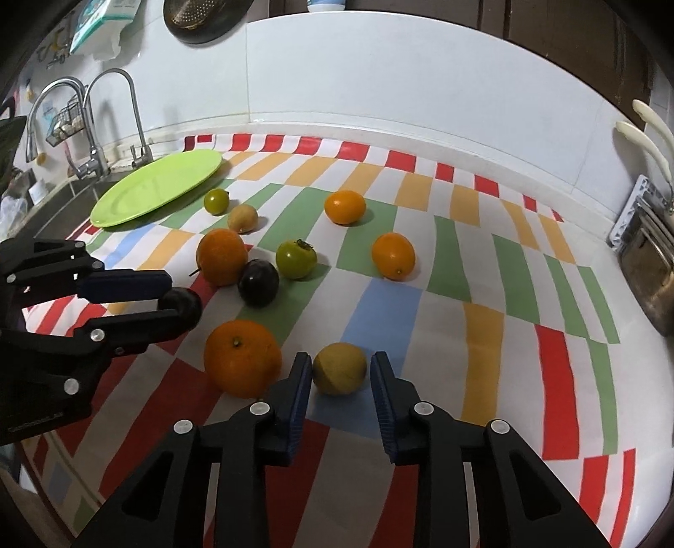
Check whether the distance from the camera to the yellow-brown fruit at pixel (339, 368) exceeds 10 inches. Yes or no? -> No.
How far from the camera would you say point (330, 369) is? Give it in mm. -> 116 millimeters.
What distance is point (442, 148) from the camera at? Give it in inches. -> 12.7 inches.
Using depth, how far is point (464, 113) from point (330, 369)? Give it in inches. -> 15.3 inches.
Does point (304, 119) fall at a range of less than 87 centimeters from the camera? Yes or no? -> Yes.
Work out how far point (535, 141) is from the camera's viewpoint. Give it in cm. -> 26.5 centimeters.
